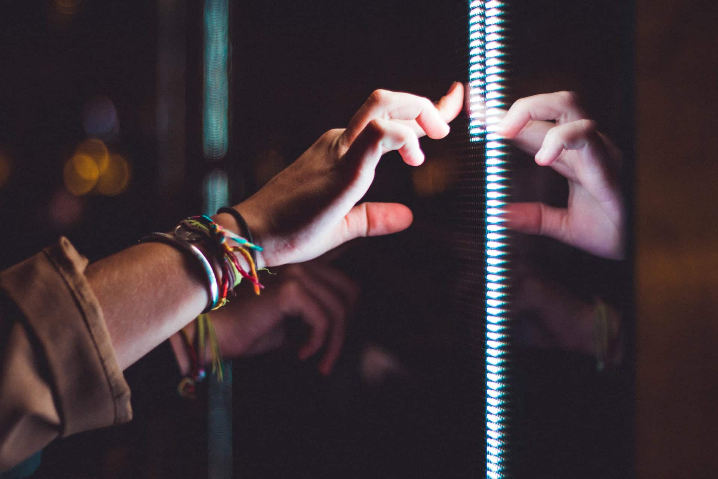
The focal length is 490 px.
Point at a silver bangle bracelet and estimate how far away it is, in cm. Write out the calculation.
Location: (195, 255)
Edge pixels: (163, 232), (219, 299)
Size in the image = √((219 - 163)² + (299 - 232)²) = 87 px
Actual size ≈ 6.0 cm
Depth = focal length · actual size / size in the image = 490 · 6.0 / 87 = 33.8 cm
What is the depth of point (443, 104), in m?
0.333
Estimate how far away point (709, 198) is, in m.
0.230
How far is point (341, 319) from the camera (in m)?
0.422
